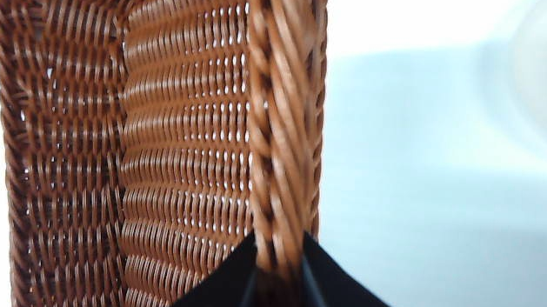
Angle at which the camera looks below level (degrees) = 53
